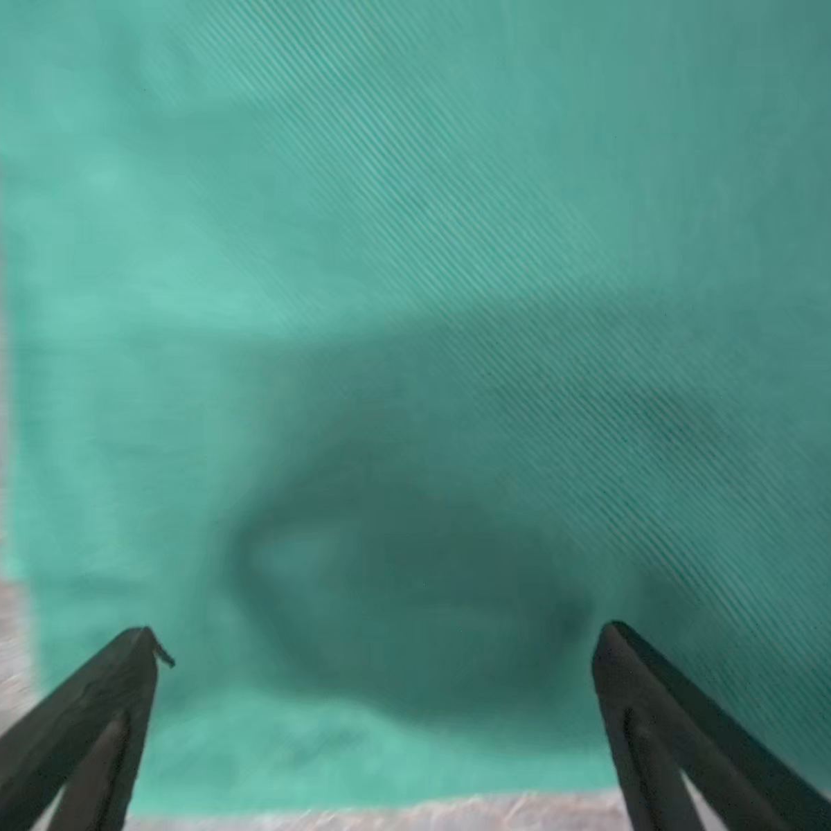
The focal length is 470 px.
| wrist-cam end effector alignment to the cloth at (520, 321) | right: 3.2 centimeters; up: 5.6 centimeters |
| the cloth at (520, 321) depth from viewpoint | 10.5 centimeters |
